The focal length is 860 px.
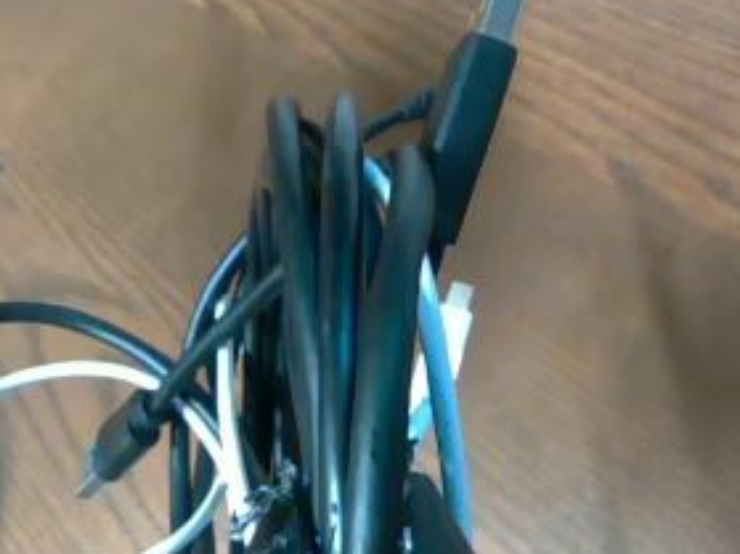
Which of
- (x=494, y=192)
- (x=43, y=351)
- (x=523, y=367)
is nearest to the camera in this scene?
(x=523, y=367)

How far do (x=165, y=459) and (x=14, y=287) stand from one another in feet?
0.56

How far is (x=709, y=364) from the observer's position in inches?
13.83

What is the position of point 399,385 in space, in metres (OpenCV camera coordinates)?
(0.003, 0.011, 0.090)

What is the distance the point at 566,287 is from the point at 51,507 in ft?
0.92

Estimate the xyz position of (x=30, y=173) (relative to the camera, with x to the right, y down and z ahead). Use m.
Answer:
(-0.227, -0.069, 0.560)

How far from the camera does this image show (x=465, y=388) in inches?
15.13

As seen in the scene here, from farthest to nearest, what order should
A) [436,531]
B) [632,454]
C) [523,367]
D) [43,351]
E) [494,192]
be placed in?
1. [43,351]
2. [494,192]
3. [523,367]
4. [632,454]
5. [436,531]

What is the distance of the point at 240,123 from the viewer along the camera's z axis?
50.5 cm

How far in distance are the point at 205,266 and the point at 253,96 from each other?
0.370ft

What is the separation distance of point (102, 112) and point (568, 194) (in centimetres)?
31.8

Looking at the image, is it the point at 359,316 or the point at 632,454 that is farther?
the point at 632,454

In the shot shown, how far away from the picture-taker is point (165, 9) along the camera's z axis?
22.93 inches

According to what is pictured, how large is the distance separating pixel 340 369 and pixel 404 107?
1.252 feet

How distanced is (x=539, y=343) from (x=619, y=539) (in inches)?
3.41

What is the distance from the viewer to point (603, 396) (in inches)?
14.22

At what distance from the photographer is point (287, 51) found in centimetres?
51.8

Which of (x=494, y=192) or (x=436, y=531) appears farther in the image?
(x=494, y=192)

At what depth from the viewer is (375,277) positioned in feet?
0.32

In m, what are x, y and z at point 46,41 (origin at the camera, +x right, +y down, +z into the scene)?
(-0.240, -0.175, 0.619)

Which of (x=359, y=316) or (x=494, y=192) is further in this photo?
(x=494, y=192)

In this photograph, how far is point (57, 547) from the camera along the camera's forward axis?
42.8 cm

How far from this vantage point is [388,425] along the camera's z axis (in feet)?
0.29
